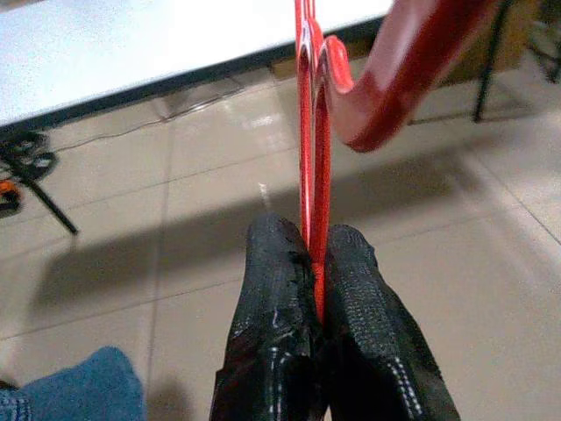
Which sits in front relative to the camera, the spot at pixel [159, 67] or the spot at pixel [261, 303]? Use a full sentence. For the spot at pixel [159, 67] versus the spot at pixel [261, 303], closer to the camera is the spot at pixel [261, 303].
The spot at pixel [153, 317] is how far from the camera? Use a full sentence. From the viewpoint of this photo, the spot at pixel [153, 317] is 38.1 in away.
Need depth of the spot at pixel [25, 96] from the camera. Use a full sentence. From the viewpoint of this photo, the spot at pixel [25, 96] is 15.5 in away.
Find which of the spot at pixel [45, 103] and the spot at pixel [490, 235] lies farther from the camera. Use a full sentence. Comparing the spot at pixel [490, 235] and the spot at pixel [45, 103], the more distant object is the spot at pixel [490, 235].
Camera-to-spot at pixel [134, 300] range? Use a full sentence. From the look of it, the spot at pixel [134, 300] is 40.0 in from the camera.
